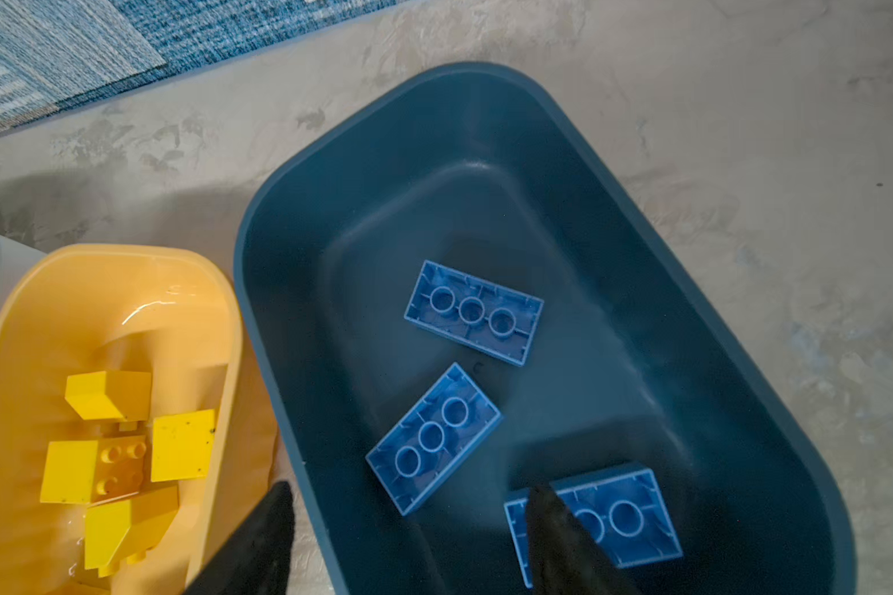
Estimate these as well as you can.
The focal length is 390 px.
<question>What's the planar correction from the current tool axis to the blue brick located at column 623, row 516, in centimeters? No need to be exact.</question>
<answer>9 centimeters to the right, 7 centimeters down</answer>
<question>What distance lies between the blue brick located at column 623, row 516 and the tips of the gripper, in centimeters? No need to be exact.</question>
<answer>12 centimeters</answer>
